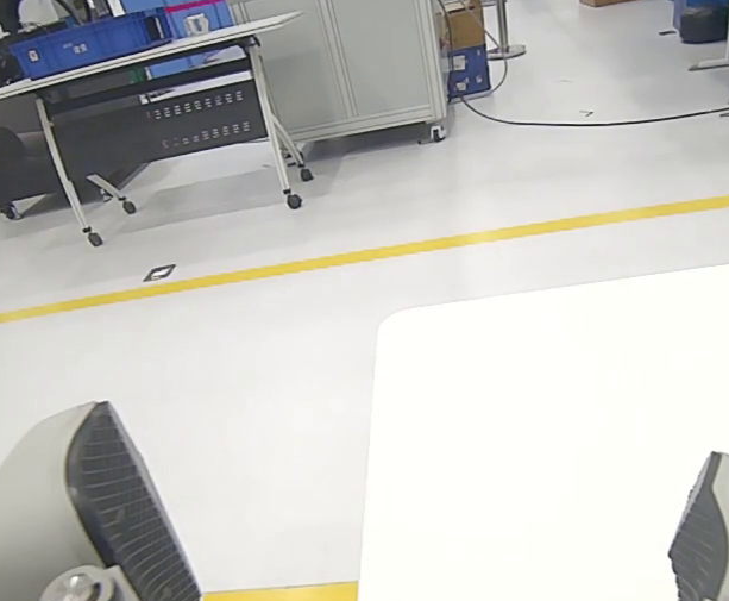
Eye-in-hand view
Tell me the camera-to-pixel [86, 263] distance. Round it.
approx. 295 centimeters
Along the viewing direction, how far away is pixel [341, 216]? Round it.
approx. 267 centimeters
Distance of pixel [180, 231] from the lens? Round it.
approx. 298 centimeters
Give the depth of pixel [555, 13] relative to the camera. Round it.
approx. 502 centimeters
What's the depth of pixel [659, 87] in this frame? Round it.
approx. 310 centimeters
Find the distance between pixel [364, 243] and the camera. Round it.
approx. 241 centimeters
